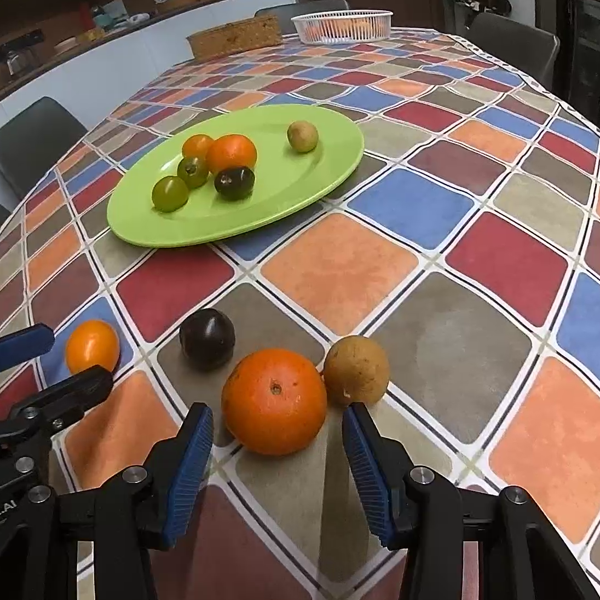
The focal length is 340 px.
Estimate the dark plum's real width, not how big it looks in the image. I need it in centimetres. approx. 2.6 centimetres
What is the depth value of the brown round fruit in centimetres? approx. 11.9 centimetres
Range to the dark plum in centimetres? approx. 14.8 centimetres
